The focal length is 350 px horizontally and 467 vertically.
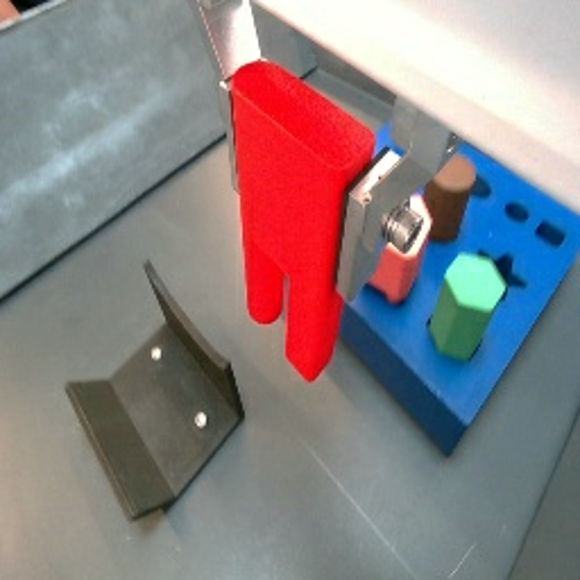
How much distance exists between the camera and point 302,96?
0.112 meters

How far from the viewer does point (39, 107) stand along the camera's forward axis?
1.432 feet

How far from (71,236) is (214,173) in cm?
19.4

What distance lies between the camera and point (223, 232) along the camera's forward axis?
0.444m

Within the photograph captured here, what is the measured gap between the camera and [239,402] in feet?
1.001

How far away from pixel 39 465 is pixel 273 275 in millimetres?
288

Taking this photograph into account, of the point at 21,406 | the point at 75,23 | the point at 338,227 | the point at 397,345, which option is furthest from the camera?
the point at 75,23

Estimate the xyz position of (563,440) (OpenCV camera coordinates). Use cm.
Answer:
(23.5, 9.5, 29.4)

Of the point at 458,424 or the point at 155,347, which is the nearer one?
the point at 458,424

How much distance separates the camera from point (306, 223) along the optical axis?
0.120m

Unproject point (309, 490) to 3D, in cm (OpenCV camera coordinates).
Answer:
(2.2, 12.5, 29.1)

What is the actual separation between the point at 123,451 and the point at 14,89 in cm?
36.9

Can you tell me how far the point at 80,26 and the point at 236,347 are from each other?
38.8 cm

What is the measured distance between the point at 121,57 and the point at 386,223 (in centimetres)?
50.3

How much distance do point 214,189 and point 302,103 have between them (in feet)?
1.288

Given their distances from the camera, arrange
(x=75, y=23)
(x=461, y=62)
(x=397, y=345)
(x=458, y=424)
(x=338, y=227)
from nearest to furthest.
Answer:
(x=461, y=62), (x=338, y=227), (x=458, y=424), (x=397, y=345), (x=75, y=23)

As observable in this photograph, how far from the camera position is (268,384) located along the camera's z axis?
0.340 meters

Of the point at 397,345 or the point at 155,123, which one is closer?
the point at 397,345

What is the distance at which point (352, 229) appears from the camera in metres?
0.109

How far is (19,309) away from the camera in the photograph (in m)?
0.409

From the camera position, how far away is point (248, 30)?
0.129 meters

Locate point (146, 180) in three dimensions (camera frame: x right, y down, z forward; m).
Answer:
(-0.189, -0.114, 0.485)

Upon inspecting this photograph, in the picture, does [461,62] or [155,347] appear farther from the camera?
[155,347]
